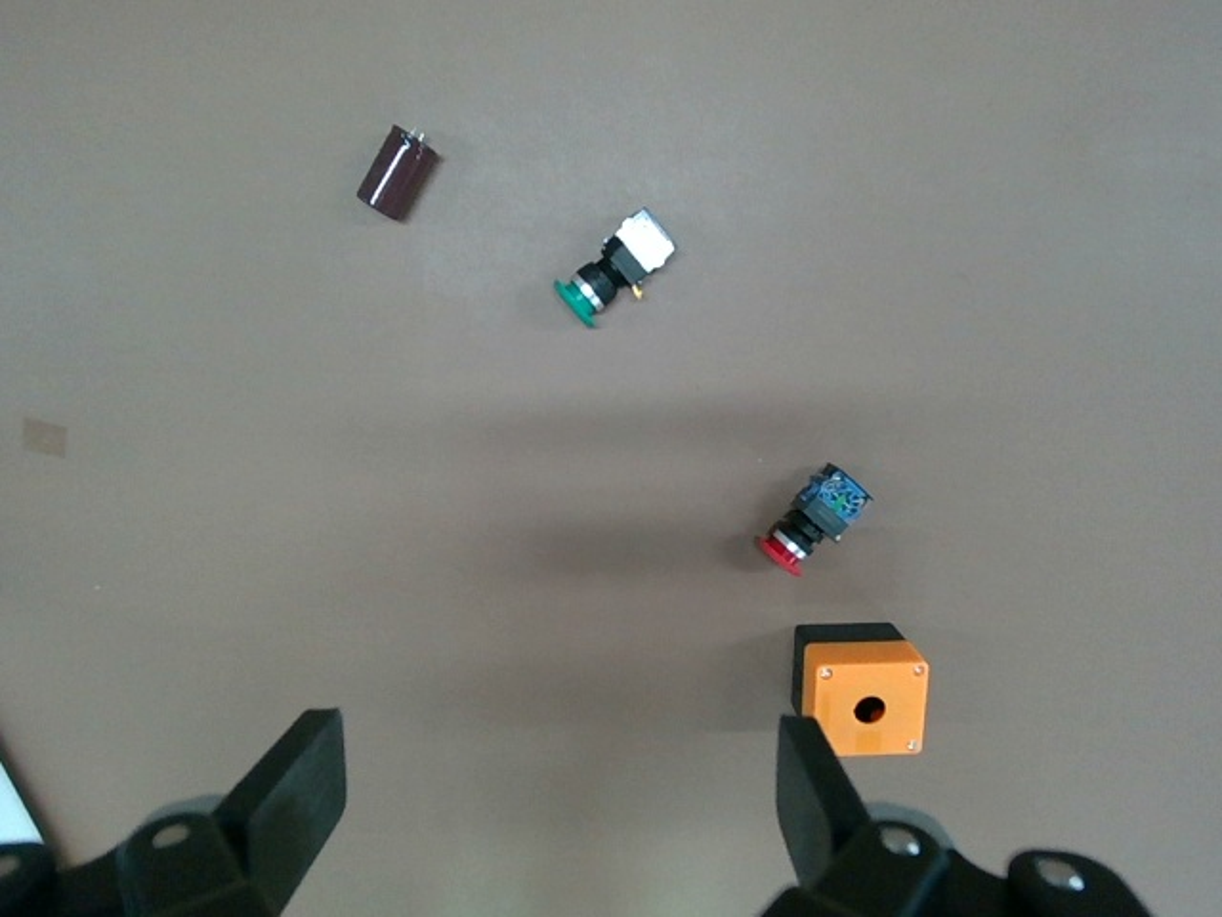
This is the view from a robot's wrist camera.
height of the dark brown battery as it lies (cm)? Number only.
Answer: 2.6
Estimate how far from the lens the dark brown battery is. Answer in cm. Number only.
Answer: 45.9
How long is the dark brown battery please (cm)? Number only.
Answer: 5.3
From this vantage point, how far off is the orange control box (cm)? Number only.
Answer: 50.6
